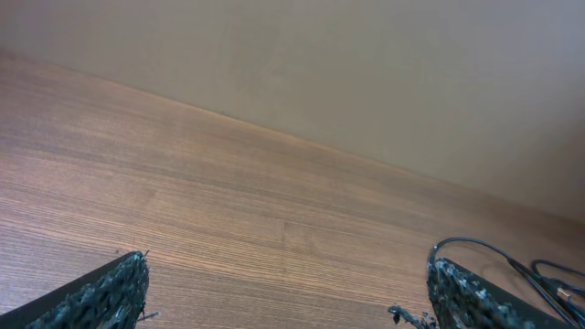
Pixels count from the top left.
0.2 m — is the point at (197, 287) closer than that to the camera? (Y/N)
N
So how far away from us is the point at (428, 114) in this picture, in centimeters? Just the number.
63.7
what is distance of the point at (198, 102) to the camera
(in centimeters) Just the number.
59.5
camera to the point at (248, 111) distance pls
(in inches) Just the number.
24.1
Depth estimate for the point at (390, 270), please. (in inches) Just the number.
14.9
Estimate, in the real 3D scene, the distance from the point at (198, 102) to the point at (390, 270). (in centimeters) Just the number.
46.3
